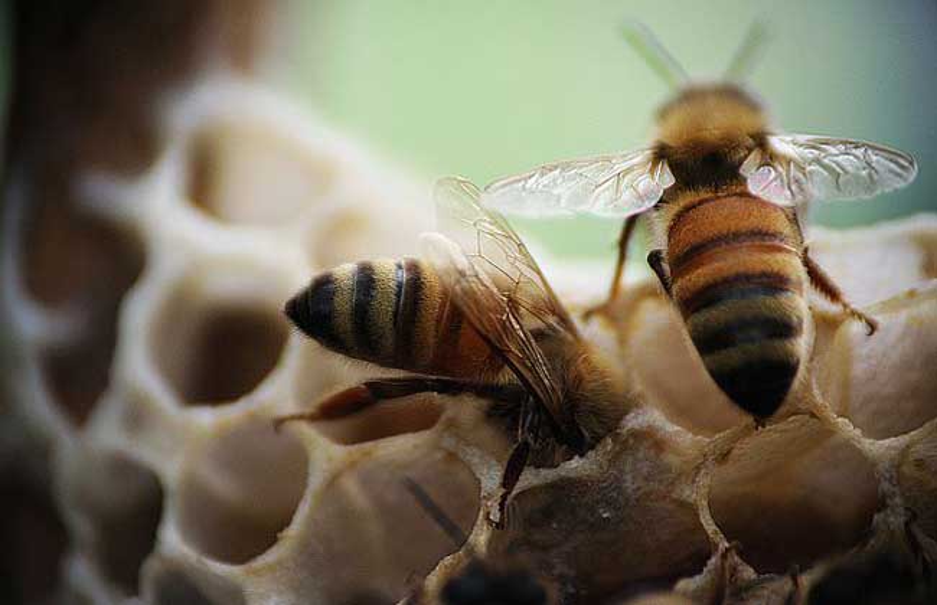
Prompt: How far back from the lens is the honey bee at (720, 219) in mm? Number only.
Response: 69

